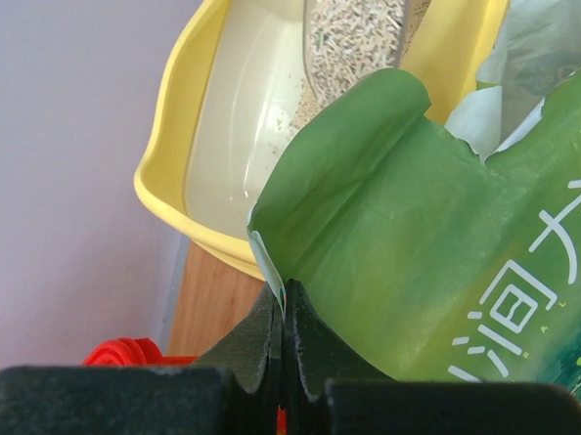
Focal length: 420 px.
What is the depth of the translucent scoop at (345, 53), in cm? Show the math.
Real span ≈ 4.7 cm
Edge pixels: (303, 53), (401, 53)
Span in the image = 401 - 303 = 98 px
Depth = focal length · real span / span in the image = 420 · 4.7 / 98 = 20.1 cm
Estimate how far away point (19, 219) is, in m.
0.429
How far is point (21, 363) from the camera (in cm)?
46.1
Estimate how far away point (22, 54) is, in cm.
39.9
